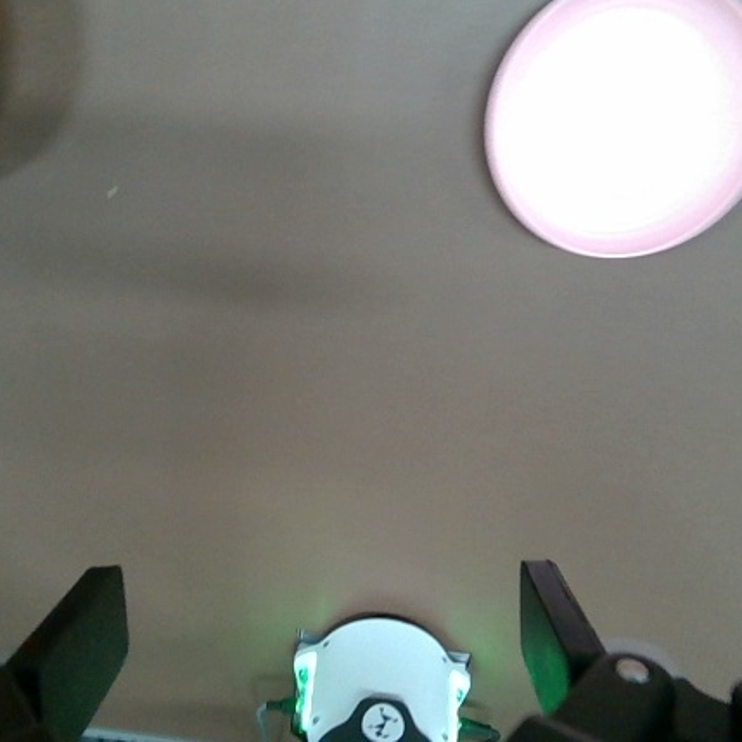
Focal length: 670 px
Operator: Check the wrist cam and decide if the hand goes up or down to aim at the pink plate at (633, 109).
Robot: up
Operator: how far forward must the claw go to be level with the pink plate
Robot: ~34.2 cm
Operator: how much do we shift the wrist sideways to center the fingers on the pink plate
Robot: right by 20.8 cm
